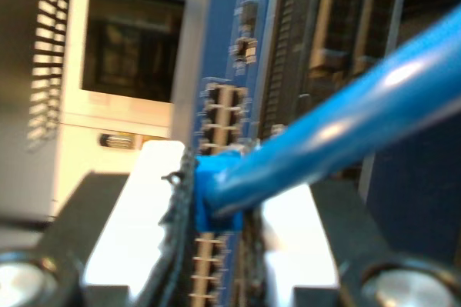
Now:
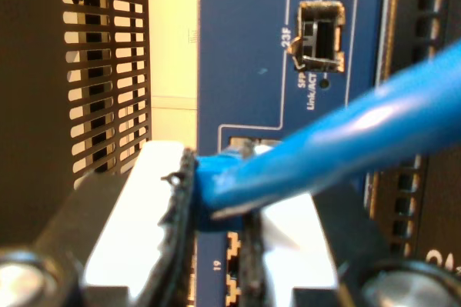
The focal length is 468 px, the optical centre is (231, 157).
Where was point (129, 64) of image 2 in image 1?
[58, 58]
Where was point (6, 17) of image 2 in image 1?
[23, 14]
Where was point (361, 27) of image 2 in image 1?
[259, 48]
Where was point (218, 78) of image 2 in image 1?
[208, 59]
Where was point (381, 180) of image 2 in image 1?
[263, 99]
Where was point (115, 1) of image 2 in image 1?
[58, 12]
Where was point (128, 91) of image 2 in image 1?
[56, 79]
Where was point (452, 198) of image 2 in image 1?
[284, 106]
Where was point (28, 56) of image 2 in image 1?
[26, 41]
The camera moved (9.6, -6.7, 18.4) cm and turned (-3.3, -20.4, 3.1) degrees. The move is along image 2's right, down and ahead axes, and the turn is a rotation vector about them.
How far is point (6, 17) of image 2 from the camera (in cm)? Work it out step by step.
Match in image 1: (23, 14)
Lens distortion: small
Corrected for the turn = (23, 14) rotated by (3.3, 20.4, -3.1) degrees = (193, 4)
Parallax in x = 193 - 6 = 187 px
Pixels from centre = 193 - 231 = -38 px
Depth = (focal length * move right - pixels from centre * move ahead) / parallax = (468 * 9.6 - (-38) * 18.4) / 187 = (4492.8 - (-699.2)) / 187 = 5192 / 187 = 27.8 cm
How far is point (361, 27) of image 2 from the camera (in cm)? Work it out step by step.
Match in image 1: (259, 48)
Lens distortion: small
Corrected for the turn = (259, 48) rotated by (3.3, 20.4, -3.1) degrees = (432, 1)
Parallax in x = 432 - 361 = 71 px
Pixels from centre = 432 - 231 = 201 px
Depth = (focal length * move right - pixels from centre * move ahead) / parallax = (468 * 9.6 - 201 * 18.4) / 71 = (4492.8 - 3698.4) / 71 = 794.4 / 71 = 11.2 cm
